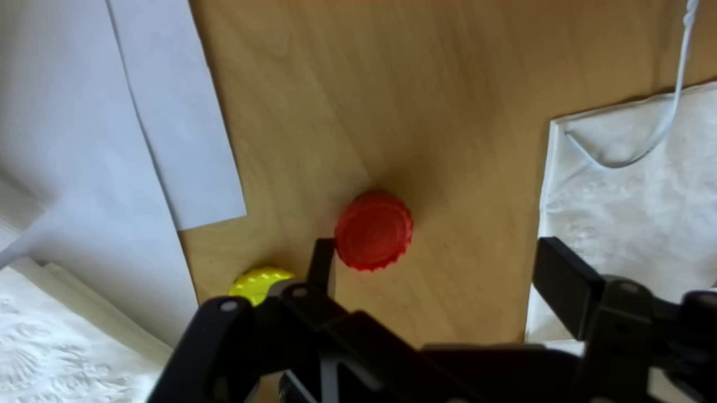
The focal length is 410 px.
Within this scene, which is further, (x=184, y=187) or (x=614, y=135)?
(x=614, y=135)

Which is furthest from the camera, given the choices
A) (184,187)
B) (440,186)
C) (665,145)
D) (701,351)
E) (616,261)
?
(616,261)

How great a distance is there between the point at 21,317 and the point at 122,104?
0.254 ft

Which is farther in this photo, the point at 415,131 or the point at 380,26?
the point at 415,131

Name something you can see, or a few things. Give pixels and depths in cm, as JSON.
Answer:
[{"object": "yellow cap", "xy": [259, 283], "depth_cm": 16.0}]

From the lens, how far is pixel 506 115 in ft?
0.534

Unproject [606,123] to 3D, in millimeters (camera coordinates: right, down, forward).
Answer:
(106, -34, 178)

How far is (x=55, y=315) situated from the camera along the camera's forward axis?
135 millimetres

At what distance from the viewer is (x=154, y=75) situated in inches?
4.75

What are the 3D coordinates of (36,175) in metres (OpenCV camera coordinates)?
(-0.097, -0.008, 0.123)

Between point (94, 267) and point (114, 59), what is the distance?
71 mm

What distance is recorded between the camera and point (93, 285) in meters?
0.143

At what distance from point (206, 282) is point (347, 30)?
106 millimetres

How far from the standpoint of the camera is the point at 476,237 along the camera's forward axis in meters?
0.187

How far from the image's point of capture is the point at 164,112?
12.6cm

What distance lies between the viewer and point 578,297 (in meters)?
0.131

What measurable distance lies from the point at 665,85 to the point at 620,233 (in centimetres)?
7.5

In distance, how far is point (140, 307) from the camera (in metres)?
0.153
